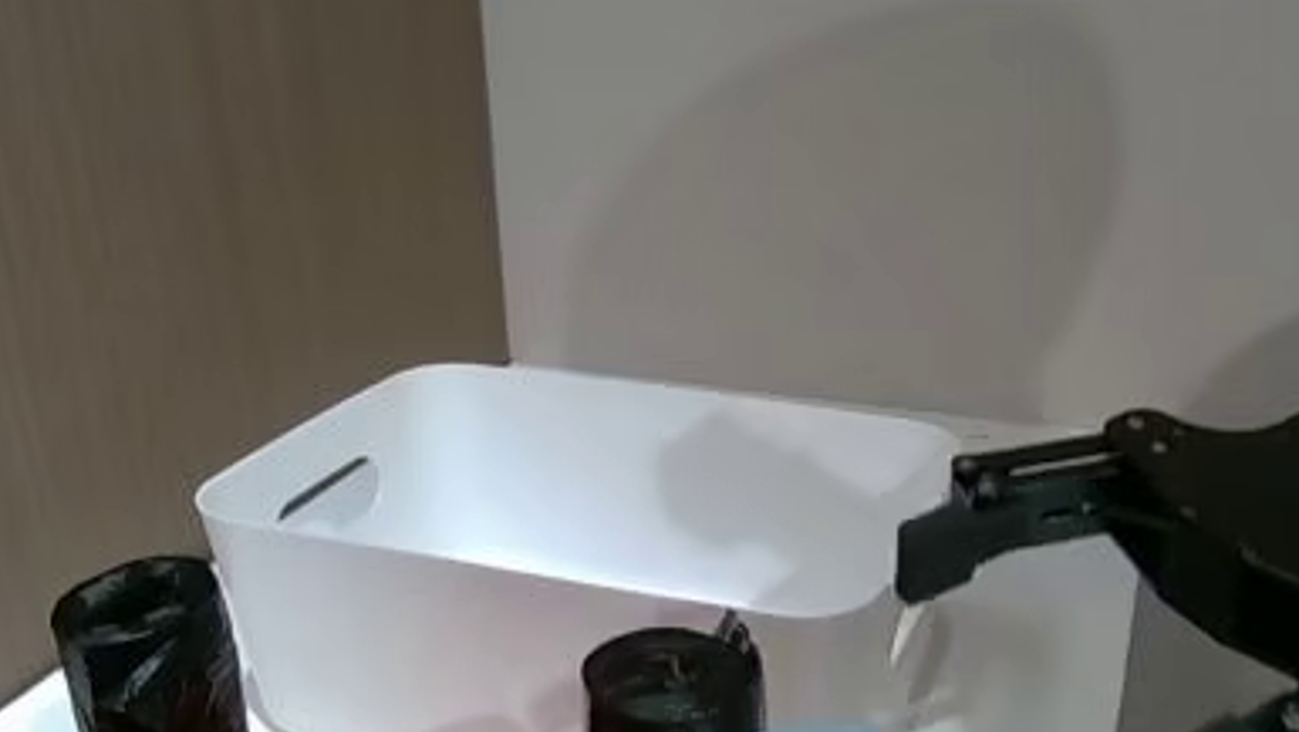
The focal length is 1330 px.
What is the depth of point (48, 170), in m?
0.599
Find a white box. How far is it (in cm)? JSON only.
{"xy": [460, 527], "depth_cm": 71.8}
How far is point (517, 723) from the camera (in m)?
0.530
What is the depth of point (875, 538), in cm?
67.3
